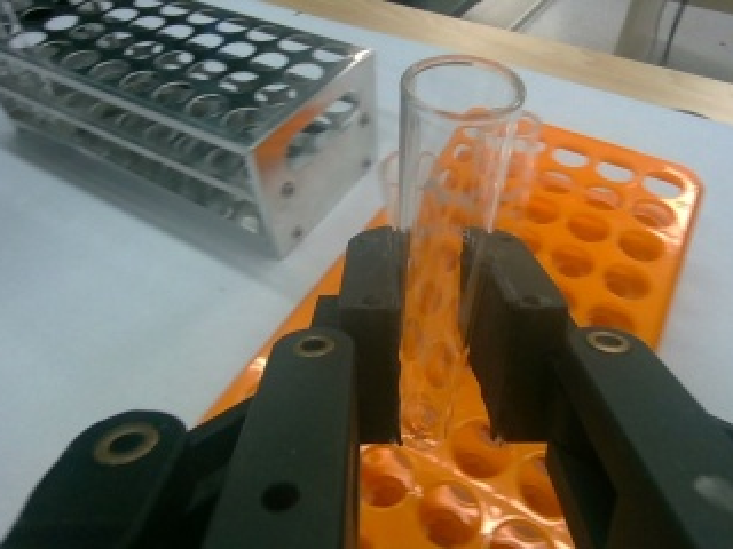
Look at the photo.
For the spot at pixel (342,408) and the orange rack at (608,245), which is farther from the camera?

orange rack at (608,245)

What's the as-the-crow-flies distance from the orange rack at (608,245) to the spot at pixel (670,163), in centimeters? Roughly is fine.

7

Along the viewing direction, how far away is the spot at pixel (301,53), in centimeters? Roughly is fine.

27

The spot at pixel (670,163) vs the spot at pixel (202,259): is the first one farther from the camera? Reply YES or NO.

NO.

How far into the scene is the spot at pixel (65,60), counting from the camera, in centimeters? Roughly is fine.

28

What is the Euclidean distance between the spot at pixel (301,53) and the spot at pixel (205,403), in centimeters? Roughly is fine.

19

